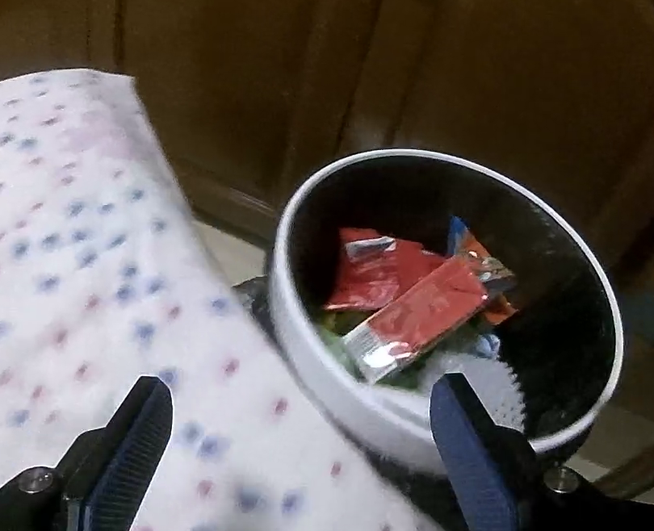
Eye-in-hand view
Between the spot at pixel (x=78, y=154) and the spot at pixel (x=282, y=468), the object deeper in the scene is the spot at pixel (x=78, y=154).
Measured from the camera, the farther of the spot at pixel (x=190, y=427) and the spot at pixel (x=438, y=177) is the spot at pixel (x=438, y=177).
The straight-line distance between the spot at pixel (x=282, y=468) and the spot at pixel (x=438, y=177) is 8.5 inches.
